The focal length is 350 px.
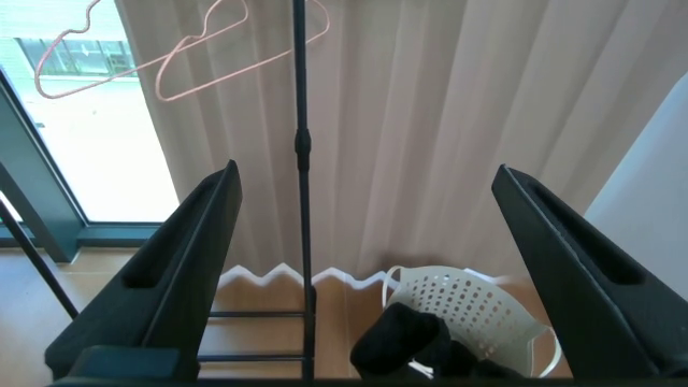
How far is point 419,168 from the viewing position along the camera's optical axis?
1.06m

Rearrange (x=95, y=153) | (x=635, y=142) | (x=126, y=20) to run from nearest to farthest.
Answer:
(x=126, y=20)
(x=635, y=142)
(x=95, y=153)

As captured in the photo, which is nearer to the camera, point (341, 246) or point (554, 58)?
point (554, 58)

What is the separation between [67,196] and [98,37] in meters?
0.72

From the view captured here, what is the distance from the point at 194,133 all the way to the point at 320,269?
70.7 cm

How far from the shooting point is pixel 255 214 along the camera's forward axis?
1.16 meters

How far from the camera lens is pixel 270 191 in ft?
3.76

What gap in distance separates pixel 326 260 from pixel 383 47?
829 mm

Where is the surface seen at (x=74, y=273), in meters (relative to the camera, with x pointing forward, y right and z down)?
(1.353, -1.054, 0.320)

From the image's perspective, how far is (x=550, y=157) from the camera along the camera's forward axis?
1045mm

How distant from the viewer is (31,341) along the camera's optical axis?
1156mm

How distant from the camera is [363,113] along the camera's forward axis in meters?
0.94

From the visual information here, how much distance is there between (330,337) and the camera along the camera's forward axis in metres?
1.25

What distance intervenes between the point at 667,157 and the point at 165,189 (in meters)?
1.65

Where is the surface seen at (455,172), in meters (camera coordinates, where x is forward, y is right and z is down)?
(1.073, 0.340, -0.060)

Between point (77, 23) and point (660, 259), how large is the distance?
1.75 metres

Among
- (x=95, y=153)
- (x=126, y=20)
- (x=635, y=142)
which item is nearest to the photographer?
(x=126, y=20)

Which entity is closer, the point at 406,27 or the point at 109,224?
the point at 406,27

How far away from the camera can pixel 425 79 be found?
0.88m

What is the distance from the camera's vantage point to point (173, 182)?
3.382ft

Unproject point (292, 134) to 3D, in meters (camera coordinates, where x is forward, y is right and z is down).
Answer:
(0.971, -0.141, -0.158)

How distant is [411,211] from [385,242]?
6.81 inches

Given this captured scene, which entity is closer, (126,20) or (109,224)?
(126,20)
